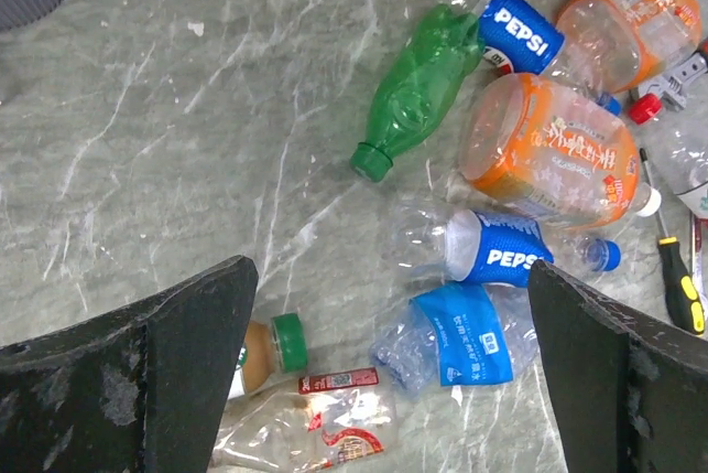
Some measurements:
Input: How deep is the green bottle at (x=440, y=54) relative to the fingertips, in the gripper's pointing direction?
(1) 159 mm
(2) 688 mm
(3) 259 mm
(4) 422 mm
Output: (3)
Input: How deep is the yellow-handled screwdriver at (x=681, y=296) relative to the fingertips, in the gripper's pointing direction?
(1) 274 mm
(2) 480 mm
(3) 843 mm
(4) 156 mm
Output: (4)
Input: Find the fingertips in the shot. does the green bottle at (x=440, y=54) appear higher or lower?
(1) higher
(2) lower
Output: (1)
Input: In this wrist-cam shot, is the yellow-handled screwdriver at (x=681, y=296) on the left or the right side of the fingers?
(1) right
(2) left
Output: (1)
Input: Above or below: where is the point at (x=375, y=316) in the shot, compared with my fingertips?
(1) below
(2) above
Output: (1)
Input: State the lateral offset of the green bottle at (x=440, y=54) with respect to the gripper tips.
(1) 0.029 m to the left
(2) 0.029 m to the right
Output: (2)
